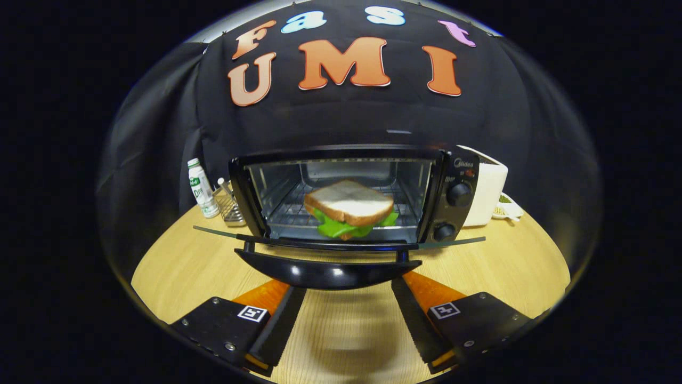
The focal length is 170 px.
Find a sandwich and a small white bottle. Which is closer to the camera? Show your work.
Sandwich: pixel (351, 208), depth ≈ 20.4 cm
Small white bottle: pixel (200, 184), depth ≈ 33.1 cm
Compare the depths: 20.4 < 33.1
Answer: sandwich
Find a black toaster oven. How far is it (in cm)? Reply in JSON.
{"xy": [278, 182], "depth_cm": 28.7}
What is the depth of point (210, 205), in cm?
37.1
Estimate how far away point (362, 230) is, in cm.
20.5
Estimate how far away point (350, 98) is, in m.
0.53
